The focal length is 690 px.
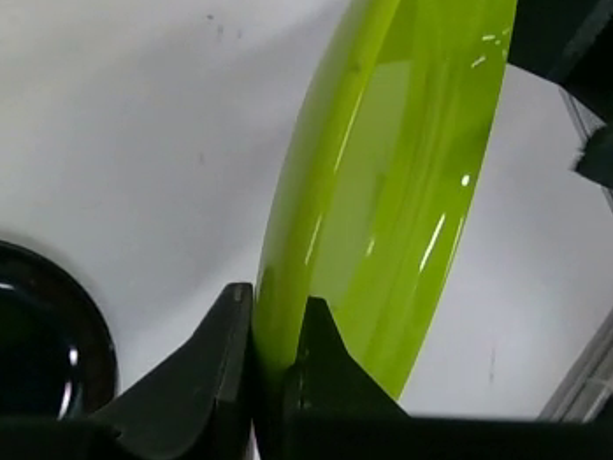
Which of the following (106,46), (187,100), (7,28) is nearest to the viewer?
(7,28)

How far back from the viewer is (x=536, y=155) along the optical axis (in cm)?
60.7

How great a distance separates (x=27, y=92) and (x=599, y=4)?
277 mm

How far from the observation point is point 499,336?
562 mm

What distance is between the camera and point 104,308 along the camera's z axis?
0.377 meters

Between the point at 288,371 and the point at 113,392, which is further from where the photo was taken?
the point at 113,392

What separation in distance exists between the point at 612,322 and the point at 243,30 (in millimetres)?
454

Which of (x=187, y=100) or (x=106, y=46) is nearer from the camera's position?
(x=106, y=46)

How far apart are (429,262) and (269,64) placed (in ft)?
0.867

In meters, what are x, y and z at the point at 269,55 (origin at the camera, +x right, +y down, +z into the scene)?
(-0.024, -0.114, 0.450)

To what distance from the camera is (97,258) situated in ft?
1.237

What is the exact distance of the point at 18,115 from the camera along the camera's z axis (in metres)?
0.357

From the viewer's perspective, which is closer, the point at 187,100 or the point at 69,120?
the point at 69,120

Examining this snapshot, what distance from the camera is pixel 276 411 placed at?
8.2cm

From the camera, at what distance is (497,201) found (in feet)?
1.874

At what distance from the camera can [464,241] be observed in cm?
54.4

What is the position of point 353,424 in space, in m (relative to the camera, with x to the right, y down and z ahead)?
(0.002, 0.010, 0.035)

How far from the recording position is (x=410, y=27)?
0.171 metres

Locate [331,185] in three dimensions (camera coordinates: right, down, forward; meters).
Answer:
(0.004, -0.006, 0.100)

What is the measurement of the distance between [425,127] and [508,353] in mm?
410

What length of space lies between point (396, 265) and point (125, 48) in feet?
0.829

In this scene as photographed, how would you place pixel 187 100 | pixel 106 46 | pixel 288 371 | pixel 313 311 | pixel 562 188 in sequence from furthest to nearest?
pixel 562 188
pixel 187 100
pixel 106 46
pixel 313 311
pixel 288 371

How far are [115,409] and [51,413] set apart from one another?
0.967ft
